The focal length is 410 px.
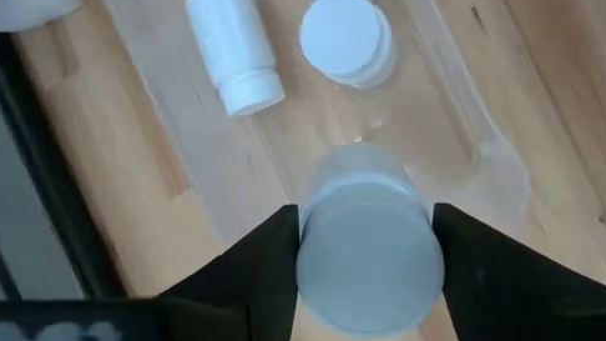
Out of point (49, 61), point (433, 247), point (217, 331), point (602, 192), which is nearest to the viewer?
point (217, 331)

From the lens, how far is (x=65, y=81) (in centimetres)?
31.5

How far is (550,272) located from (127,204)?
11.91 inches

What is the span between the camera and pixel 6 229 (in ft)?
1.10

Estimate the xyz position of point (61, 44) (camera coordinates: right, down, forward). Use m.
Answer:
(-0.180, -0.095, 0.311)

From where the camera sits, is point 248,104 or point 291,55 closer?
point 248,104

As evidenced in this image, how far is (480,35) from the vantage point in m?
0.22

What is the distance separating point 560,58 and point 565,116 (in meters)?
0.03

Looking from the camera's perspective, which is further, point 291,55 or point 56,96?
point 56,96

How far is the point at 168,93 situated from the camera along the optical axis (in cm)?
28.7

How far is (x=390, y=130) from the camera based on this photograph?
0.24 m

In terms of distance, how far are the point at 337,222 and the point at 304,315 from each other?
20.6 cm

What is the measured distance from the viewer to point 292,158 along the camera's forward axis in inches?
10.41

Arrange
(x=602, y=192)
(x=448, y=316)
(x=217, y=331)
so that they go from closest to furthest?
1. (x=217, y=331)
2. (x=602, y=192)
3. (x=448, y=316)

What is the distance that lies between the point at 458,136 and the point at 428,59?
0.158ft

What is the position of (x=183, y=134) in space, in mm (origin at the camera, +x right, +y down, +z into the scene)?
(-83, -26, 288)

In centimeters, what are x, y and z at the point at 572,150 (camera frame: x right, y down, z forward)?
(14.9, -1.1, 21.0)

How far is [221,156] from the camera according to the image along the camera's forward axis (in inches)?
11.08

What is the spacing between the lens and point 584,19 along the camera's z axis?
0.651 feet

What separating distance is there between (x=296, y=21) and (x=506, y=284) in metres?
0.22

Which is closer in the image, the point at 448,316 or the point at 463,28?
the point at 463,28

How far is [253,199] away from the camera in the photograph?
0.28 meters

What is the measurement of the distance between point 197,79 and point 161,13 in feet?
0.17
